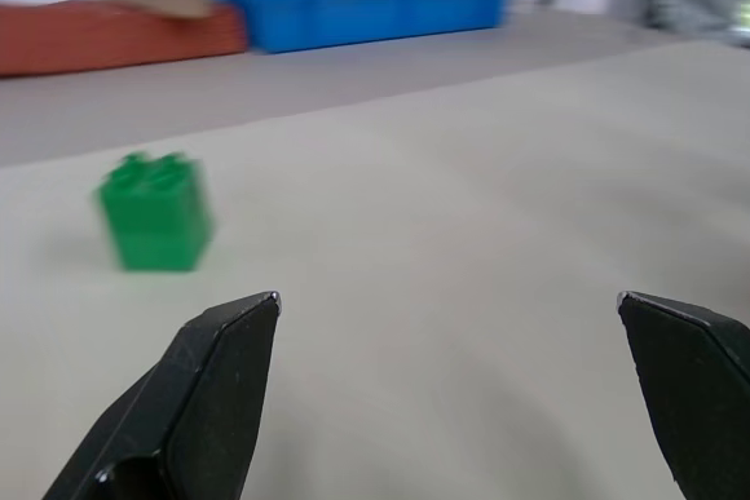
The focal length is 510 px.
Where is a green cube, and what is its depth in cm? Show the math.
Location: (153, 199)
Edges: (141, 154), (171, 270)
Span in the image = sqrt((171 - 141)^2 + (270 - 154)^2) = 120 px
Actual span ≈ 5.0 cm
Depth = focal length * actual span / span in the image = 510 * 5.0 / 120 = 21.2 cm
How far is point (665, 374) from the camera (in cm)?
8.8
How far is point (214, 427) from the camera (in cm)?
7.0
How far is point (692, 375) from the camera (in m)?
0.080
